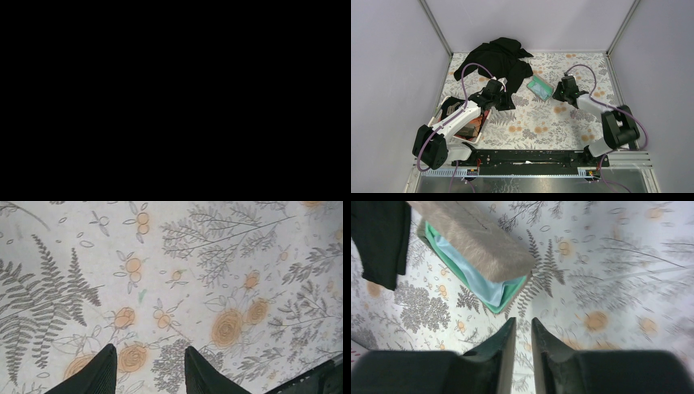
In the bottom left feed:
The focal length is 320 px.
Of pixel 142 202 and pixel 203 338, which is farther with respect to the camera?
pixel 203 338

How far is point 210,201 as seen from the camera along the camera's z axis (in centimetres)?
27.8

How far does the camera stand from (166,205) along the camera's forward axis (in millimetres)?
258

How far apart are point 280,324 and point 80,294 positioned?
23.6 centimetres

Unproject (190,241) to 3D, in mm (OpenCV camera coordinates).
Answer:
(16, -47, 279)

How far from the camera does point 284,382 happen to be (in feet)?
1.35

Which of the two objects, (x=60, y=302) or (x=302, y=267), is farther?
(x=302, y=267)

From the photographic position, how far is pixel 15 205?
201mm

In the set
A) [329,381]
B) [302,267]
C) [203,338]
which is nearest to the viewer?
[203,338]

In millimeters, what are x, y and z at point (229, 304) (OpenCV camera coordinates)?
(57, 7, 323)

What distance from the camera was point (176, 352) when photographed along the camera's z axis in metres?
0.30

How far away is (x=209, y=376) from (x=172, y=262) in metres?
0.18

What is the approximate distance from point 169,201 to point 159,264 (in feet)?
0.17

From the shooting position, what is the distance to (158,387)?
30.5 centimetres

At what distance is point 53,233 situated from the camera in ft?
0.71

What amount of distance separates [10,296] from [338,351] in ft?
1.41

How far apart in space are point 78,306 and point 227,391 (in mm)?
174

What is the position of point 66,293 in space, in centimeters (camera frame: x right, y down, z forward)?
(-7.7, -0.3, 23.4)

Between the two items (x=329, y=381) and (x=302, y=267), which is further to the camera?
(x=329, y=381)

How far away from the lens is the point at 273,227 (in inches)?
12.81

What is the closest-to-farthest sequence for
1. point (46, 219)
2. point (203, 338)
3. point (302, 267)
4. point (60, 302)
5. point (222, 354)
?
point (46, 219) → point (60, 302) → point (203, 338) → point (222, 354) → point (302, 267)

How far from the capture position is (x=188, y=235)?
10.83 inches

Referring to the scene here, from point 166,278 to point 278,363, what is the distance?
0.20 metres
